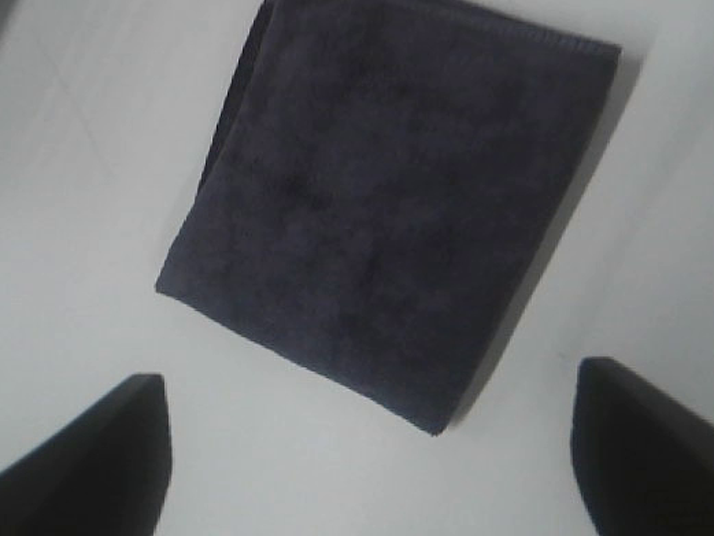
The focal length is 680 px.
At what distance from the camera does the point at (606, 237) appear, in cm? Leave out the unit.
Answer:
25.5
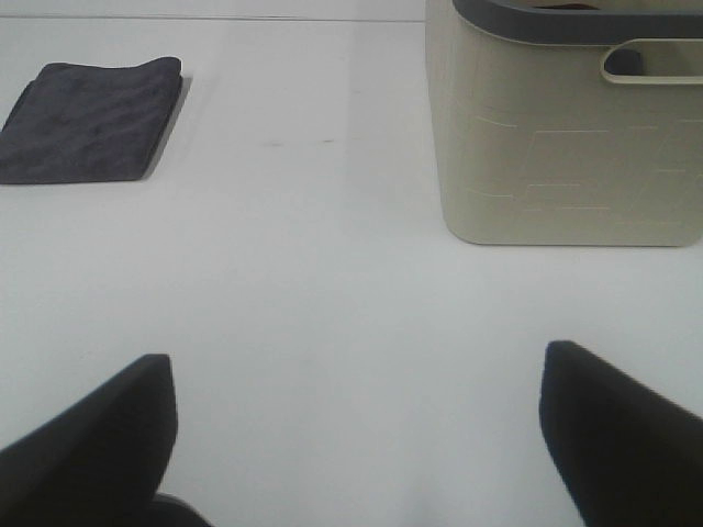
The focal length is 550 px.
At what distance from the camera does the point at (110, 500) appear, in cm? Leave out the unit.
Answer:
9.1
